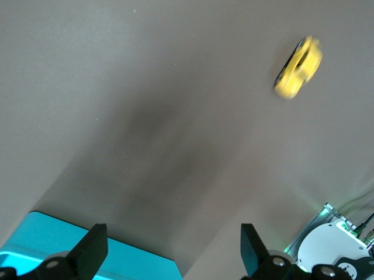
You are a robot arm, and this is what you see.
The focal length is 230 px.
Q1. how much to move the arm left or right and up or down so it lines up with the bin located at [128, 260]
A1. Left: 9.5 cm, down: 16.5 cm.

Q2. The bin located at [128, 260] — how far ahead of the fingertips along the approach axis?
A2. 21.7 cm.

